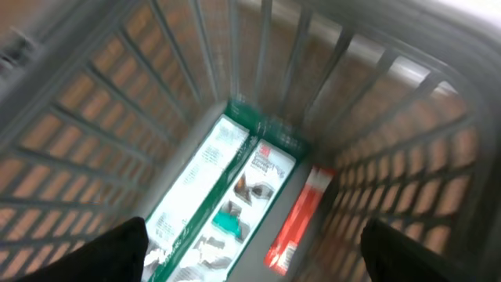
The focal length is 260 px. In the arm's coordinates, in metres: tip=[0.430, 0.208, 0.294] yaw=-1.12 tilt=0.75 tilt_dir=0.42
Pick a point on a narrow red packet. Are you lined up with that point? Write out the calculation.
Narrow red packet: at (280, 253)
Spot straight below the gripper: (245, 222)
Error right in the picture ≈ 0.048 m
Error up in the picture ≈ -0.040 m
Picture right, in the arm's axes = (cos(yaw), sin(yaw)) = (cos(-1.12), sin(-1.12)) = (0.436, -0.900)
Picture up, in the arm's axes = (-sin(yaw), cos(yaw)) = (0.900, 0.436)
Move = error right × picture right + error up × picture up = 0.048 × (0.436, -0.900) + (-0.040) × (0.900, 0.436) = (-0.015, -0.061) m
New position = tip + move = (0.430, 0.208) + (-0.015, -0.061) = (0.415, 0.147) m
Distance to move = √((-0.015)² + (-0.061)²) = 0.063 m
Lined up (within 0.02 m)? 0.063 ≥ 0.02, so no
